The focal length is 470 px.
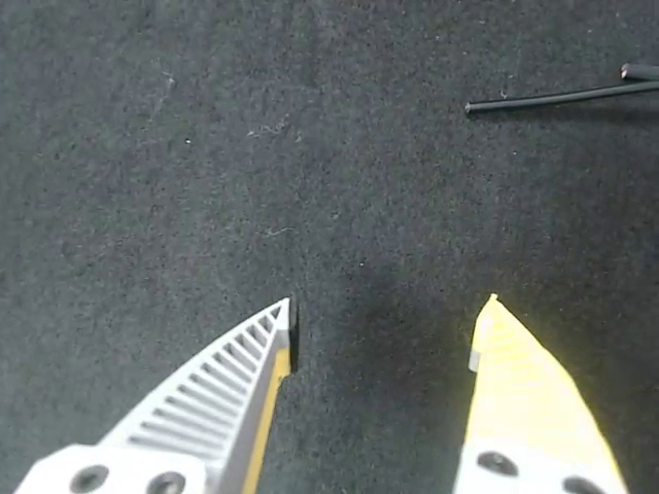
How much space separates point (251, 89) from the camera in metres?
0.168

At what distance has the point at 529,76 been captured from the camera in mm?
161

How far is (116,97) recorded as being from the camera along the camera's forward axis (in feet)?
0.564

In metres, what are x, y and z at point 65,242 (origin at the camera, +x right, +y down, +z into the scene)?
(-0.090, 0.000, 0.168)

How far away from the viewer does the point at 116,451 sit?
77 millimetres

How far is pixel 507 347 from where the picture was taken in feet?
0.353

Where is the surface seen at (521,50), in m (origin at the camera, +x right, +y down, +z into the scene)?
(0.070, -0.066, 0.162)

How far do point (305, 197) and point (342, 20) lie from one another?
0.214ft

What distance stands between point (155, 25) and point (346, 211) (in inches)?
3.90

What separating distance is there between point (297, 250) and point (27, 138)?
4.28 inches

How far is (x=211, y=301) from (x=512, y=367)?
0.100 metres

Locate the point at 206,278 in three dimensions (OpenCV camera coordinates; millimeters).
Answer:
(-39, 13, 163)

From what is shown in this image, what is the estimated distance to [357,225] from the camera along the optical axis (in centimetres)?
16.1

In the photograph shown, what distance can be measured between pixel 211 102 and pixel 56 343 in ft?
0.331

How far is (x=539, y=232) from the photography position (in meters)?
0.156

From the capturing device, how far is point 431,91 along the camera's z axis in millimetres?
163

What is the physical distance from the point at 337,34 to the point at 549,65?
0.074m

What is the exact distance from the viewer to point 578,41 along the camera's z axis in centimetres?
16.1
